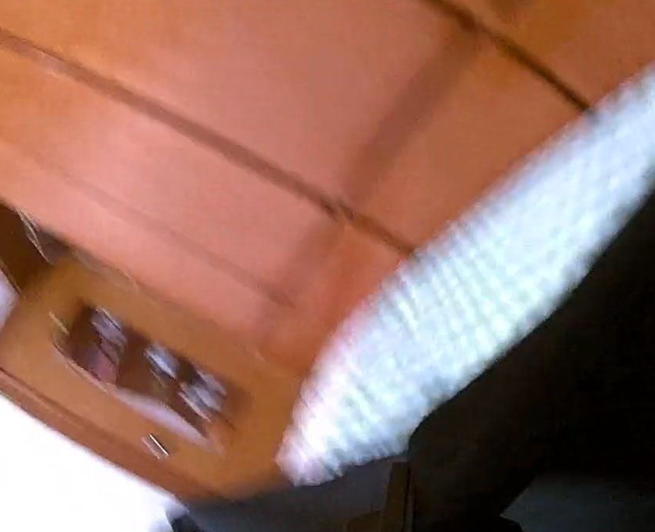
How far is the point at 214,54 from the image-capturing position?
0.57m

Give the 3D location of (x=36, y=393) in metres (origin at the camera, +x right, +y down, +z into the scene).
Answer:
(-1.455, 0.533, 1.966)

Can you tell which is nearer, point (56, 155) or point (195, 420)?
point (56, 155)

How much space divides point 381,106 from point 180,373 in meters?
2.02

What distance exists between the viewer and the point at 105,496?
76.95 inches

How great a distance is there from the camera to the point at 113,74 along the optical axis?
2.151 ft

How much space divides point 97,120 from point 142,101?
0.14 metres

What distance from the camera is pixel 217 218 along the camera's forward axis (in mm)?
873

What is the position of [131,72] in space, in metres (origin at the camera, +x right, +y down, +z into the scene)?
(-0.305, -0.295, 0.640)

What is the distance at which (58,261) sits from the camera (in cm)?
229.4

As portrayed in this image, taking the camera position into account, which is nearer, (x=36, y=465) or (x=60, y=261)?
(x=36, y=465)

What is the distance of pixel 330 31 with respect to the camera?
19.18 inches

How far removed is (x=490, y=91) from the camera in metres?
0.47

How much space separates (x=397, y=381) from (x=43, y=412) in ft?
6.92

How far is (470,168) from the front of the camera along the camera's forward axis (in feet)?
1.85

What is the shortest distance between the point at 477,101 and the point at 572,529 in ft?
1.47

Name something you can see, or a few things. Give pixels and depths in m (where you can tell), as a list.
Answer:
- bedspread [510,276]
- wooden shelf [121,362]: 2.202 m

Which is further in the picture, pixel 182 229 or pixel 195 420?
pixel 195 420
